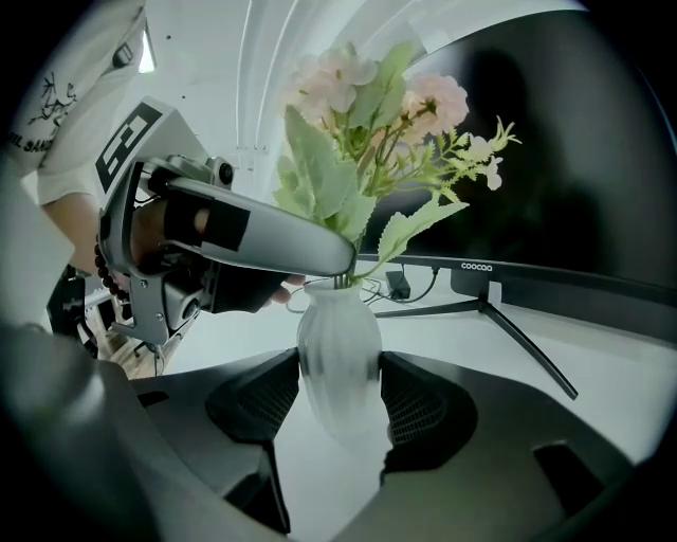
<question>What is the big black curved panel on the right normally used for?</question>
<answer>displaying images or video</answer>
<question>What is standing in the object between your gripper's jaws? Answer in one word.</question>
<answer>flowers</answer>
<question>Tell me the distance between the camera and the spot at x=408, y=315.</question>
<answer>Roughly 294 millimeters.</answer>
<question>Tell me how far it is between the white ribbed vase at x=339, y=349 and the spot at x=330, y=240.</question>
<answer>Roughly 55 millimeters.</answer>
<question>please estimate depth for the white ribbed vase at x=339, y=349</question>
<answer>Roughly 78 millimeters.</answer>
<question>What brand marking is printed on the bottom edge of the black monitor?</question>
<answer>coocaa</answer>
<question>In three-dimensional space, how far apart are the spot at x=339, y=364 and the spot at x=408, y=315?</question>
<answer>Roughly 259 millimeters.</answer>
